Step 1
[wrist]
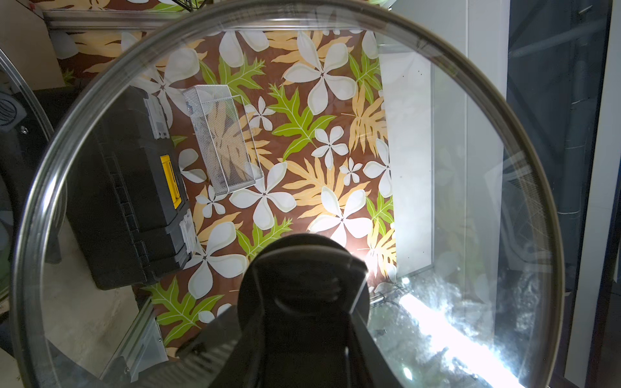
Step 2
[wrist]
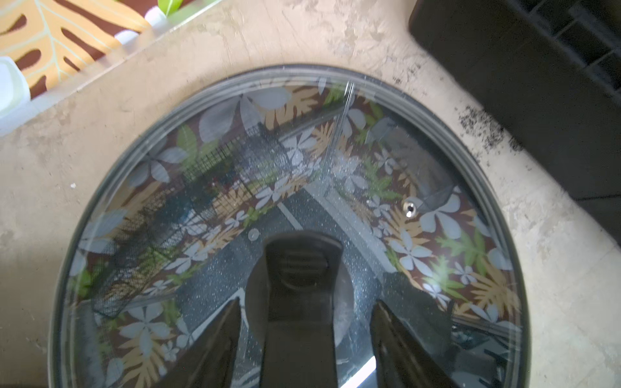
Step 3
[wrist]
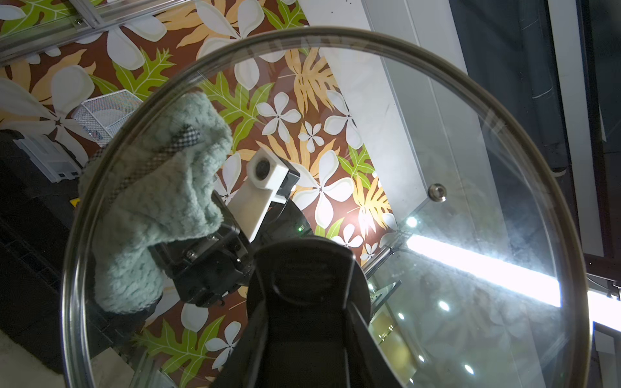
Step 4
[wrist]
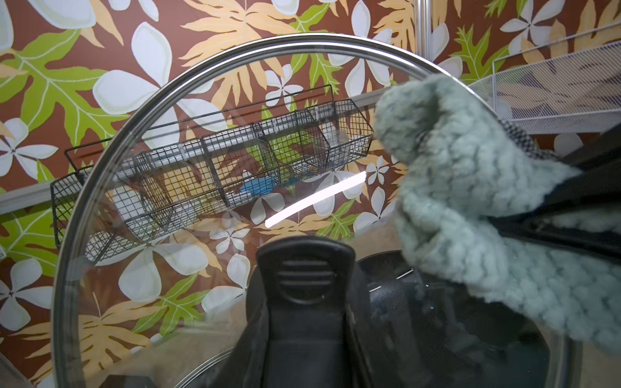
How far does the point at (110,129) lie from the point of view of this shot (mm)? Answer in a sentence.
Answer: Measured from the camera, the point at (110,129) is 420 mm away.
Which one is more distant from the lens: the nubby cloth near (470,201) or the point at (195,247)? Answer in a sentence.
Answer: For the nubby cloth near (470,201) versus the point at (195,247), the deeper object is the point at (195,247).
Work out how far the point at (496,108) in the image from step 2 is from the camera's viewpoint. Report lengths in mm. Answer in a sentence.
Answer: Relative to the camera, the point at (496,108) in the image from step 2 sits at a depth of 256 mm.
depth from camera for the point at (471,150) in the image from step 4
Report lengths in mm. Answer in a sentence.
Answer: The camera sees the point at (471,150) in the image from step 4 at a depth of 80 mm.
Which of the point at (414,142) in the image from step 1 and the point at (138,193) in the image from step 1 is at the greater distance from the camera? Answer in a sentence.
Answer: In terms of distance to the camera, between the point at (414,142) in the image from step 1 and the point at (138,193) in the image from step 1 the larger belongs to the point at (414,142) in the image from step 1.
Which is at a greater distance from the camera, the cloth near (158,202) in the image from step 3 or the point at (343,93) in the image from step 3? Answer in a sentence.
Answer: Depth comparison of the cloth near (158,202) in the image from step 3 and the point at (343,93) in the image from step 3: the farther is the point at (343,93) in the image from step 3.
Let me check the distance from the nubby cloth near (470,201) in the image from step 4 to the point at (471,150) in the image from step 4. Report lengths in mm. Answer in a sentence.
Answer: A string stretched from the nubby cloth near (470,201) in the image from step 4 to the point at (471,150) in the image from step 4 would measure 19 mm.
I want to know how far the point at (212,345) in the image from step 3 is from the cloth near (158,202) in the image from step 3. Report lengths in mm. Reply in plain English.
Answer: Straight-line distance, the point at (212,345) in the image from step 3 to the cloth near (158,202) in the image from step 3: 747 mm.
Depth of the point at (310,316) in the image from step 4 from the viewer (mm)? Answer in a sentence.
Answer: The point at (310,316) in the image from step 4 is at a depth of 81 mm.
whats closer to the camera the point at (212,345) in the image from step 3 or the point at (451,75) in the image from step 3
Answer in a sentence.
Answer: Of the point at (212,345) in the image from step 3 and the point at (451,75) in the image from step 3, the shallower in depth is the point at (451,75) in the image from step 3.
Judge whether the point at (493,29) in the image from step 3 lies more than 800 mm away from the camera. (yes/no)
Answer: yes
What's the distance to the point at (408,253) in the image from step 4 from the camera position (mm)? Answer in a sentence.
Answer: Looking through the camera, the point at (408,253) in the image from step 4 is about 95 mm away.
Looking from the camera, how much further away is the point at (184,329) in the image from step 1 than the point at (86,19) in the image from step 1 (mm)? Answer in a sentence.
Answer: The extra depth of the point at (184,329) in the image from step 1 over the point at (86,19) in the image from step 1 is 178 mm.
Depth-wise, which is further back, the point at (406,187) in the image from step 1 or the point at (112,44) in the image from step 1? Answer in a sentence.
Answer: Of the two, the point at (406,187) in the image from step 1 and the point at (112,44) in the image from step 1, the farther is the point at (406,187) in the image from step 1.
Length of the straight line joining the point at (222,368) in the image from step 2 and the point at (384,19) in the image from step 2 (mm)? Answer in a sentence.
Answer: As the crow flies, the point at (222,368) in the image from step 2 to the point at (384,19) in the image from step 2 is 370 mm.
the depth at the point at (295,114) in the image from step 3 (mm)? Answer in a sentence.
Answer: Relative to the camera, the point at (295,114) in the image from step 3 sits at a depth of 735 mm.
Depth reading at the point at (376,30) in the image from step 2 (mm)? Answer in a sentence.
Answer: The camera's distance to the point at (376,30) in the image from step 2 comes out to 287 mm.
